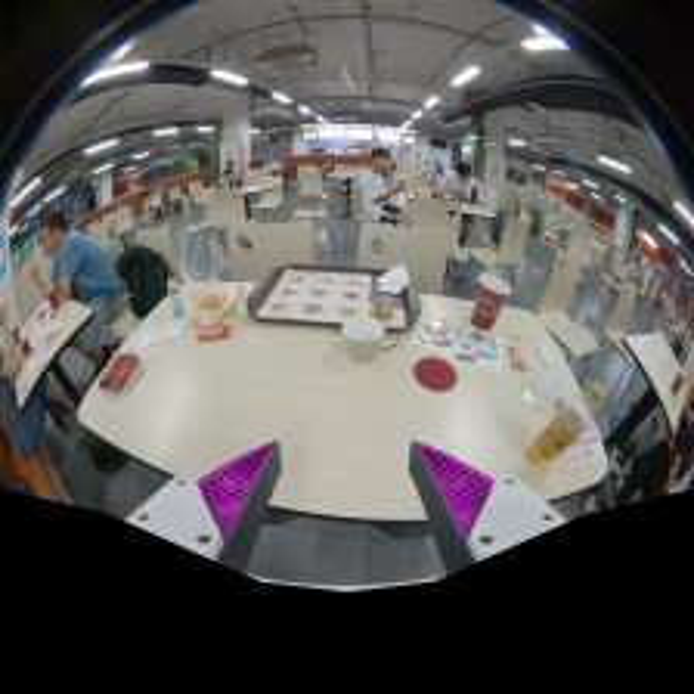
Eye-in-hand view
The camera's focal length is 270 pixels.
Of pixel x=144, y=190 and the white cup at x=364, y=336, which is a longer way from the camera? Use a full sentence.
Of pixel x=144, y=190 and the white cup at x=364, y=336, the one farther from the camera is pixel x=144, y=190.

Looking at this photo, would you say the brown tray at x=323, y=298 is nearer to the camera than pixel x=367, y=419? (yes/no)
no

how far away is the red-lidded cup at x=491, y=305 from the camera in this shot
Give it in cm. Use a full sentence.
The red-lidded cup at x=491, y=305 is at a depth of 57.7 centimeters.

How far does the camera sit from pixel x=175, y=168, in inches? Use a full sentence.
The range from the camera to pixel x=175, y=168 is 192.7 inches.

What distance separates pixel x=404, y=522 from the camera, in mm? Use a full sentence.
From the lens, pixel x=404, y=522 is about 306 millimeters away.

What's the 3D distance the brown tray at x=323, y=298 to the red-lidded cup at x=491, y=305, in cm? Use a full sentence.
Going straight from the brown tray at x=323, y=298 to the red-lidded cup at x=491, y=305 covers 41.9 centimeters.

